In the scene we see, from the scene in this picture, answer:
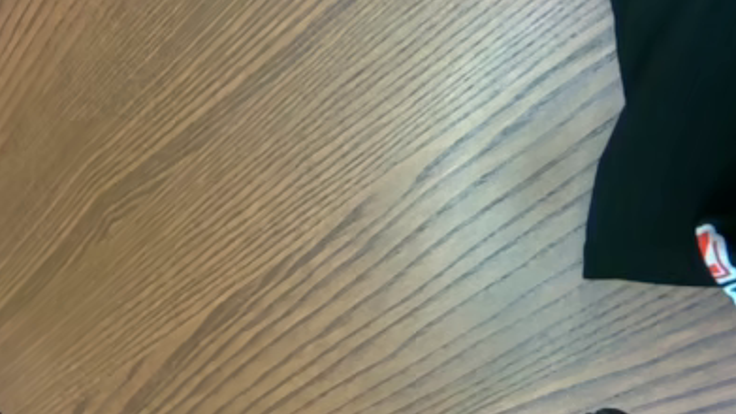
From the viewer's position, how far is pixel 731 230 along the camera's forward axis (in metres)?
0.238

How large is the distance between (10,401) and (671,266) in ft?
1.525

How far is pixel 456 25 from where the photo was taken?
0.281 m

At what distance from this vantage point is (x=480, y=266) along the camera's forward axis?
0.296 m

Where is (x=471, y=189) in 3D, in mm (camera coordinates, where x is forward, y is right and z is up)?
(291, 47, 8)

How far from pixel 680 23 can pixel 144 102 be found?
0.272 meters

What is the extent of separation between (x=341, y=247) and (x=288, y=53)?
4.09 inches

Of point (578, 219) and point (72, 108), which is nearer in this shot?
point (578, 219)

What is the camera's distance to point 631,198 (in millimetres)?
259

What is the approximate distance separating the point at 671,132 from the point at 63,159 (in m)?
0.345

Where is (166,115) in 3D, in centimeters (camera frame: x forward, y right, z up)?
(34.8, -11.9, 5.4)

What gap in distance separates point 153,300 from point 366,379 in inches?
5.79

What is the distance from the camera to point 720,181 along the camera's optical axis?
24.5 cm

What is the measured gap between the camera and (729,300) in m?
0.262

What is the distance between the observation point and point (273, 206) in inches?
13.05

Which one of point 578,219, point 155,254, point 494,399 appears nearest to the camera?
point 578,219

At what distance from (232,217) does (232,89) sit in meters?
0.072

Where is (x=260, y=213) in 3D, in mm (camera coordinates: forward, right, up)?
(336, -60, -4)

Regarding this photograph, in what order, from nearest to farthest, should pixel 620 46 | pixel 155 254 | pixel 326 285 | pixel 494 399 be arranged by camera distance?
pixel 620 46
pixel 494 399
pixel 326 285
pixel 155 254

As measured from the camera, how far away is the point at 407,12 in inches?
11.33

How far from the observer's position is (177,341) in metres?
0.374

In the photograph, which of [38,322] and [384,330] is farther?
[38,322]

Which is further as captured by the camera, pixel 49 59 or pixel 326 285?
pixel 49 59
